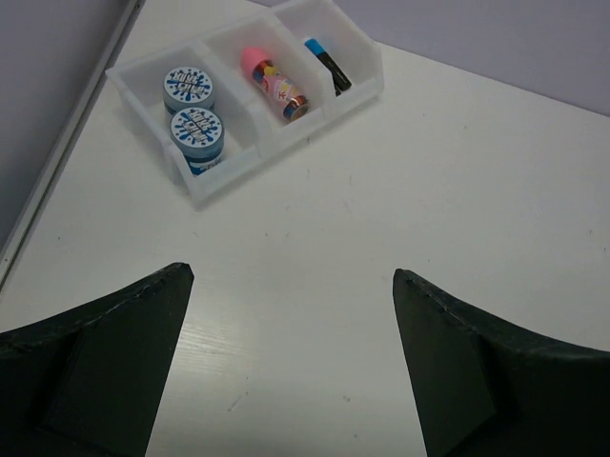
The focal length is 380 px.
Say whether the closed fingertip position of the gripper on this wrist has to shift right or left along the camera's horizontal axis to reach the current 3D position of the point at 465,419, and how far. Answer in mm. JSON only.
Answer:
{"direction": "right", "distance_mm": 43}

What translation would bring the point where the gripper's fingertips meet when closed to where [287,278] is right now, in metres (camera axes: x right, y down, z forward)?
(-0.016, 0.042, 0.322)

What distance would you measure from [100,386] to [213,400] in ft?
1.15

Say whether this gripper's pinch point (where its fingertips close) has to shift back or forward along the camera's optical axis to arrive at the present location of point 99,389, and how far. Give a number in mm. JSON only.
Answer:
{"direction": "back", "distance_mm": 66}

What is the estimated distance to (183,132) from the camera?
431 mm

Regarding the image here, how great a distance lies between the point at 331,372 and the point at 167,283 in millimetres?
357

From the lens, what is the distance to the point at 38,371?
0.06m

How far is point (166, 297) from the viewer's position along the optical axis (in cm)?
12.4

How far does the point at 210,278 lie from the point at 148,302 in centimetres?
34.8

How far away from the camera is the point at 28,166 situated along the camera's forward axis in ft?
1.47

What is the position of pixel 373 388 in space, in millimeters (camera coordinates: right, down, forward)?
(81, 188, 445)

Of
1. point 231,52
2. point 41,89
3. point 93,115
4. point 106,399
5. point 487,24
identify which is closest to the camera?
point 106,399

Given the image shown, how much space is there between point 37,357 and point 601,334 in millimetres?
709

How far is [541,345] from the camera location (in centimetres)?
7.4

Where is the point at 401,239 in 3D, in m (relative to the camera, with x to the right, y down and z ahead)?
(0.138, 0.011, 0.535)

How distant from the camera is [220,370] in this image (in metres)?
0.41

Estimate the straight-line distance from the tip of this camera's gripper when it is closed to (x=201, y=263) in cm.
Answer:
32.6

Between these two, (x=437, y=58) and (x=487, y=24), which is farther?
(x=437, y=58)

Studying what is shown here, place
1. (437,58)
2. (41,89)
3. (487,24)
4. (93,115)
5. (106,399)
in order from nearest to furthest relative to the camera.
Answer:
(106,399), (41,89), (93,115), (487,24), (437,58)

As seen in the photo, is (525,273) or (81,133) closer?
(81,133)

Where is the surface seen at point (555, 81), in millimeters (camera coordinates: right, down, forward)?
(486, -293, 719)

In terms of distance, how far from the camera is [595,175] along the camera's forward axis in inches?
27.18

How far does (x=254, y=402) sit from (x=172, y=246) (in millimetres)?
205

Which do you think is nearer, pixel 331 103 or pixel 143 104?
pixel 143 104

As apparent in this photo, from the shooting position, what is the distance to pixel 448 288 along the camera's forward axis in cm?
52.2

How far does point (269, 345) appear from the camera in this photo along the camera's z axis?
0.43m

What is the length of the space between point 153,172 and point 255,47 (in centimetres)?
24.4
